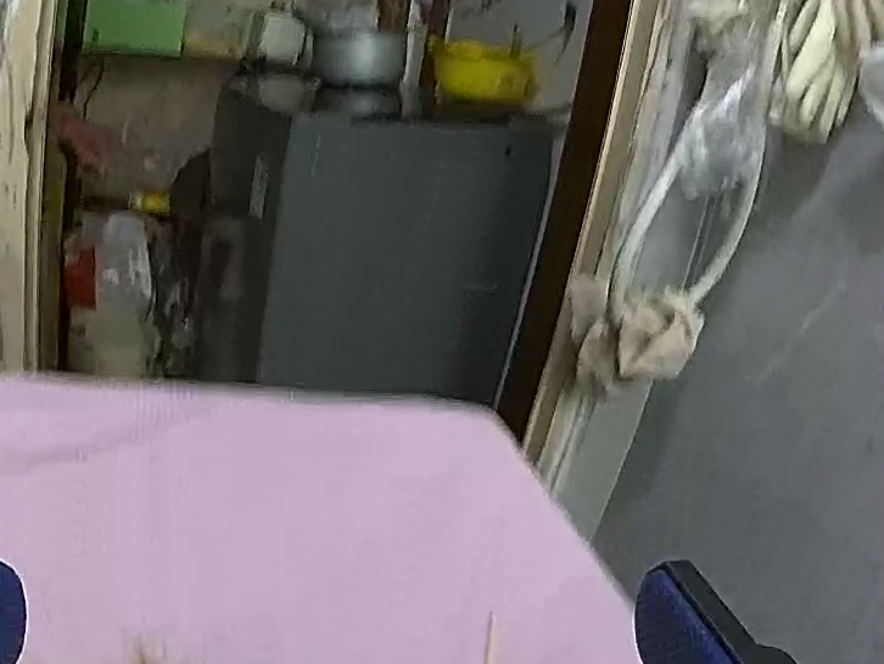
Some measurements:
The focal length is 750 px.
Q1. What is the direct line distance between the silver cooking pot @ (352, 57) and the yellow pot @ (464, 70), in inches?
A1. 9.1

